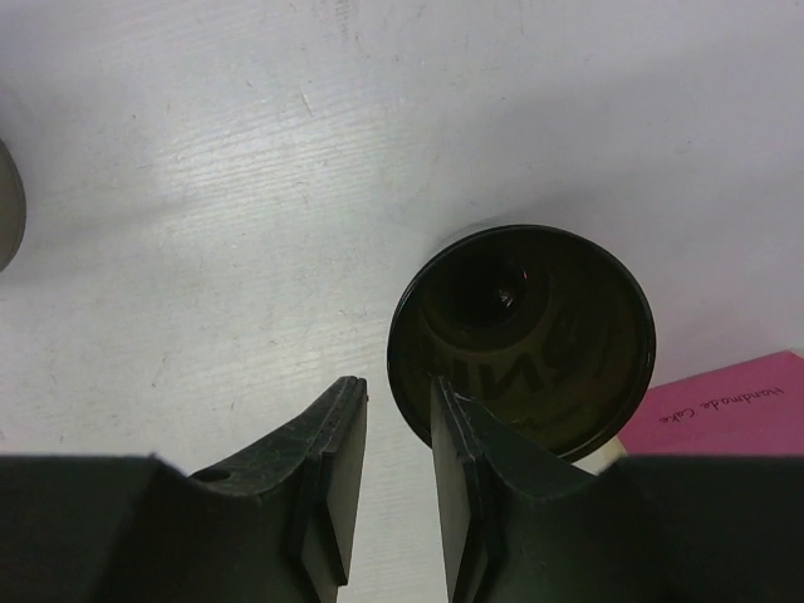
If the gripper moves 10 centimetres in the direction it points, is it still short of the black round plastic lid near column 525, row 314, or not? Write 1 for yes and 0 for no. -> 0
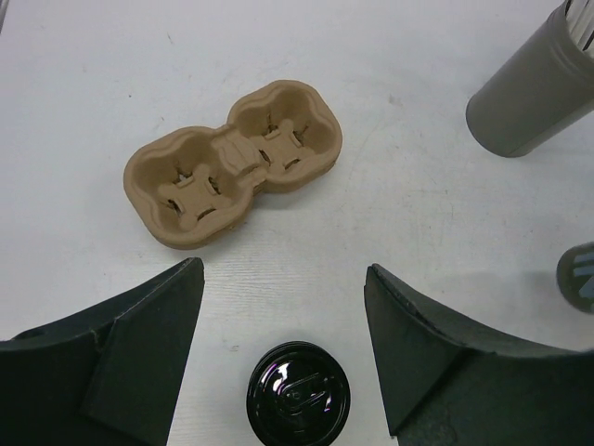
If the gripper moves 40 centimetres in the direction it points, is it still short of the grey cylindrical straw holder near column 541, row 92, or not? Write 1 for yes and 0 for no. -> 0
